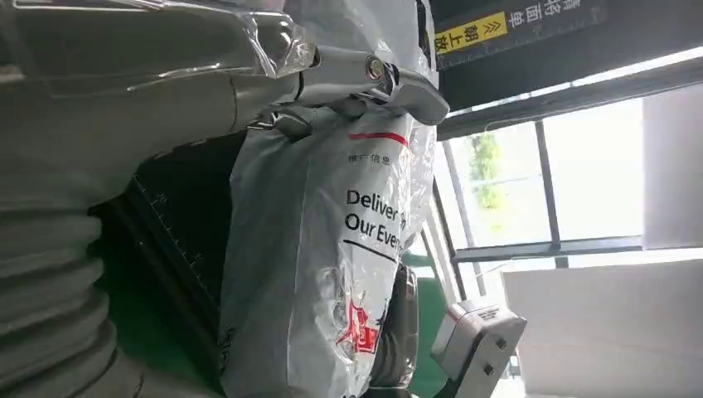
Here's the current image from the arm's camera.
### Which of these two is further from the camera: the point at 113,242, the point at 224,222?
The point at 224,222.

### How far apart are the point at 113,242 and the point at 224,222 in real space, point to point?
Approximately 76 mm.

